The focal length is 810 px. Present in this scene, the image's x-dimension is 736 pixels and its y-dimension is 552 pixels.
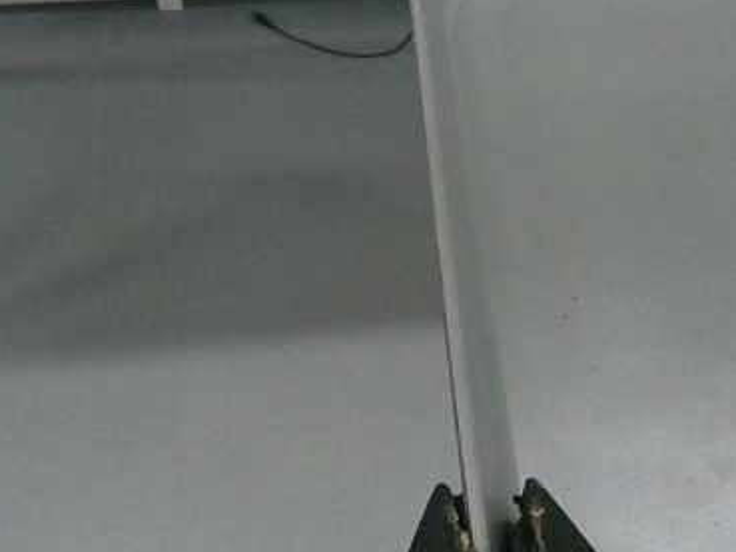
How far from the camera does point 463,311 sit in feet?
0.373

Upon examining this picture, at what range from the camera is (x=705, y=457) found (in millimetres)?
108

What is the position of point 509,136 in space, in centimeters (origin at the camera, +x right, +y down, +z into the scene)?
(2.5, -2.5, 14.6)

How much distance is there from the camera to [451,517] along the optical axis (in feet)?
0.274

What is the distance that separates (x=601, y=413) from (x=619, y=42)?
0.274 feet

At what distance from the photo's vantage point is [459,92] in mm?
151

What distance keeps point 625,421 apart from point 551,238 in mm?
34

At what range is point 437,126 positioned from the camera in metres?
0.133

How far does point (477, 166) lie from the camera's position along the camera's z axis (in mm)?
142

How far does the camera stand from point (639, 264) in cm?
12.8

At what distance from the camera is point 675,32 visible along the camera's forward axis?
16.2 centimetres

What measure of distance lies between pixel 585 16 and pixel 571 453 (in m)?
0.097

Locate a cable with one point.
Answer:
(268, 24)

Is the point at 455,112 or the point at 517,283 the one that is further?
the point at 455,112

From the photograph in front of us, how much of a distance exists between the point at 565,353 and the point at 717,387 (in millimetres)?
22

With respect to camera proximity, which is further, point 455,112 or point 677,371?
point 455,112

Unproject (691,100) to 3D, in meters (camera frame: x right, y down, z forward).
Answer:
(0.061, -0.033, 0.151)
